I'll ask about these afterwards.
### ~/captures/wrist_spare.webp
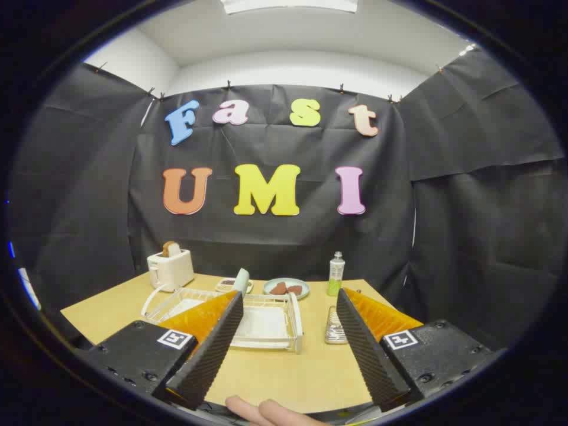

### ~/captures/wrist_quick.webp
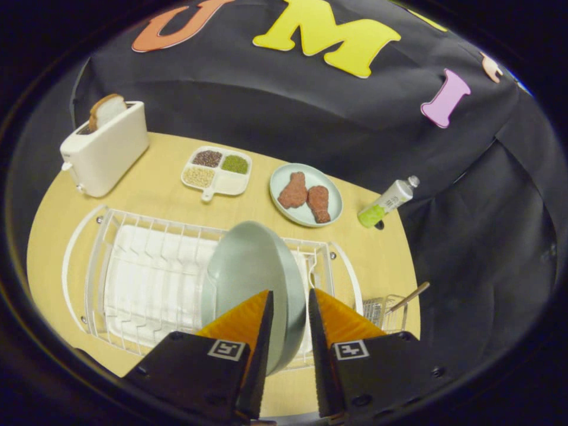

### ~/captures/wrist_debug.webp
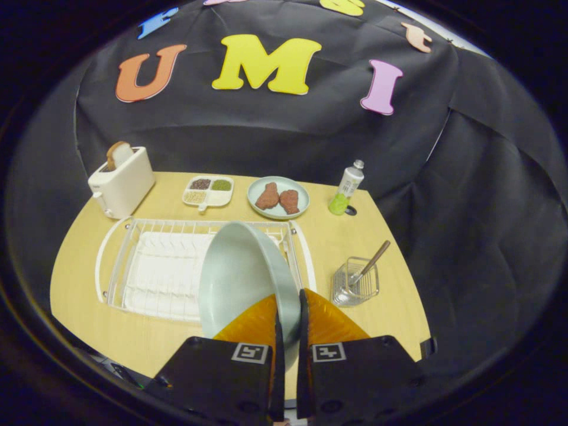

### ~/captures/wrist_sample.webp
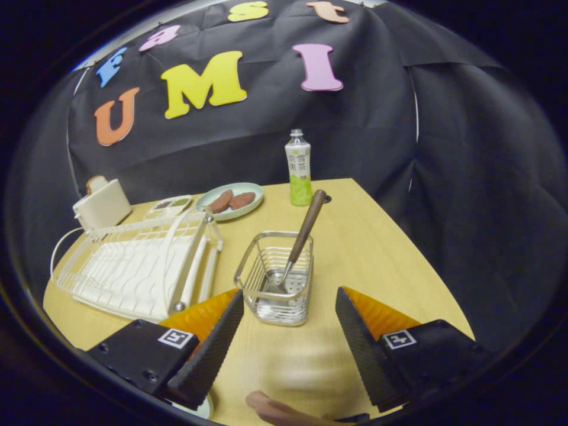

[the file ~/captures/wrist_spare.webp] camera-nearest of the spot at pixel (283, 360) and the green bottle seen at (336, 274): the spot at pixel (283, 360)
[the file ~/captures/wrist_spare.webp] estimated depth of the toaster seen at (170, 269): 621 mm
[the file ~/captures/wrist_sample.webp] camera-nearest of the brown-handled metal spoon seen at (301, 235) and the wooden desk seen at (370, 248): the brown-handled metal spoon
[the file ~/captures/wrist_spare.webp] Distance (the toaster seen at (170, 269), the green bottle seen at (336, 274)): 664 mm
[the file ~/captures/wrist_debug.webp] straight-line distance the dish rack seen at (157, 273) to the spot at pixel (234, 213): 302 mm
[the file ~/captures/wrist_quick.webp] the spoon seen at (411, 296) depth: 274 mm
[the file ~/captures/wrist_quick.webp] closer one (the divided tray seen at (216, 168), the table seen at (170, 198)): the table
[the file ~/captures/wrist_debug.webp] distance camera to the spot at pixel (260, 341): 72 mm
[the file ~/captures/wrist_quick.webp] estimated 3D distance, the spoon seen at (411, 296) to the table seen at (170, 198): 556 mm
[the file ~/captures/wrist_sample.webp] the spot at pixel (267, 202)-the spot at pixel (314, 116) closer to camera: the spot at pixel (267, 202)
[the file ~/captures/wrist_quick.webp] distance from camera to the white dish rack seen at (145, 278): 251 mm
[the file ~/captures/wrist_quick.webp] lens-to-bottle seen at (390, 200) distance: 430 mm
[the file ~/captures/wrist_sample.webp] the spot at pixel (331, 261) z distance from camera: 299 mm
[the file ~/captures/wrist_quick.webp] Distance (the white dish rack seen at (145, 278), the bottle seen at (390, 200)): 571 mm
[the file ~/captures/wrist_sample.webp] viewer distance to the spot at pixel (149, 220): 353 mm
